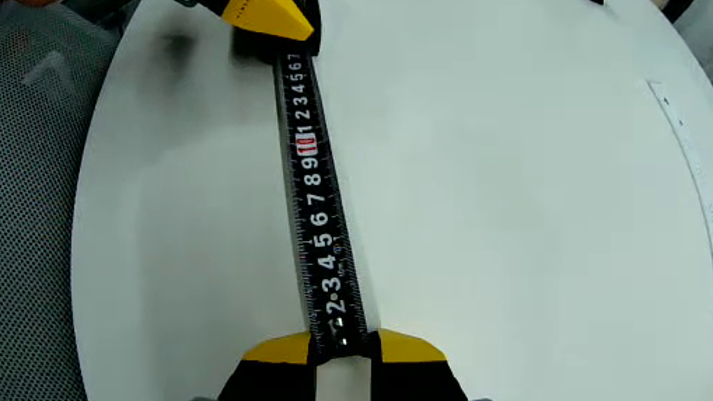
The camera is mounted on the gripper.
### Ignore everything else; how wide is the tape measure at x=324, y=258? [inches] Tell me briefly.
About 0.9 inches, judging by the image.

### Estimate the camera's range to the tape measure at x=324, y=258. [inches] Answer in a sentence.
The camera is 4.6 inches from the tape measure at x=324, y=258.

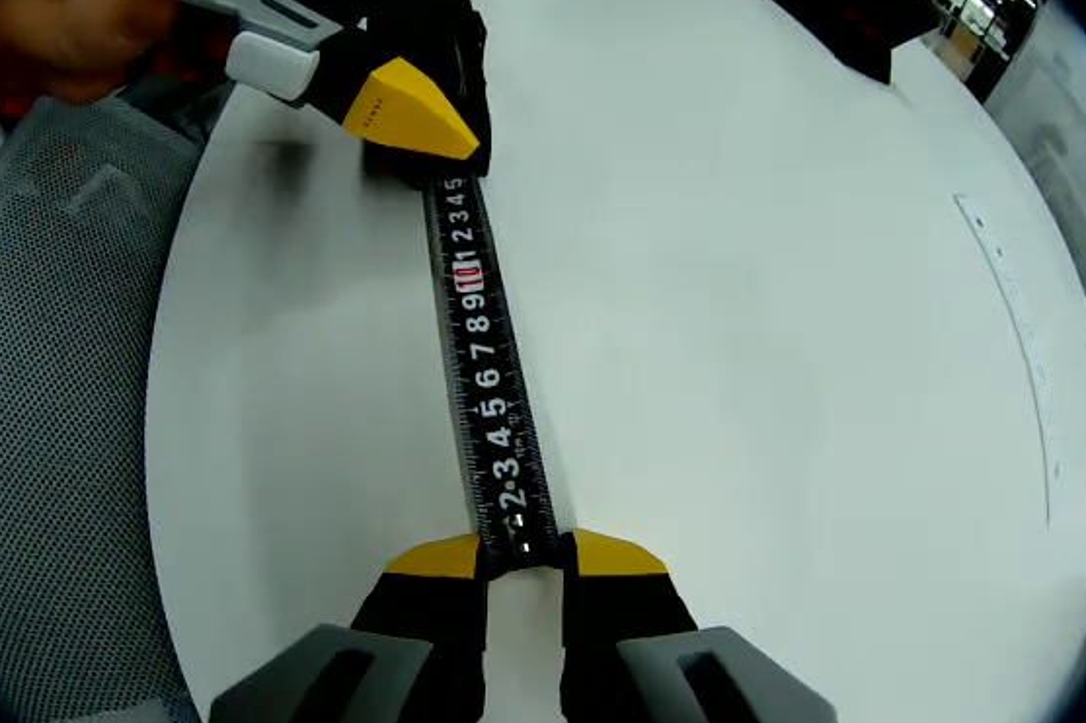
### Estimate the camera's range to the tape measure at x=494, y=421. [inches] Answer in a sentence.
The camera is 4.7 inches from the tape measure at x=494, y=421.

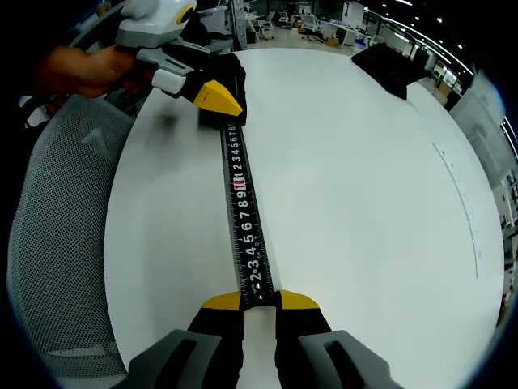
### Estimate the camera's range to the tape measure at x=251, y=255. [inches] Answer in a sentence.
The camera is 4.5 inches from the tape measure at x=251, y=255.

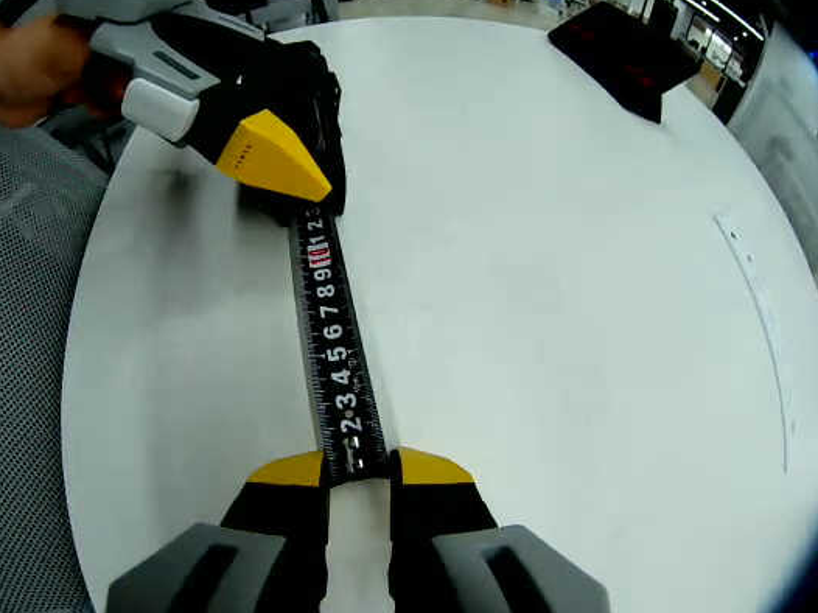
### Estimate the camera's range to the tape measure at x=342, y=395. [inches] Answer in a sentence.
The camera is 4.5 inches from the tape measure at x=342, y=395.

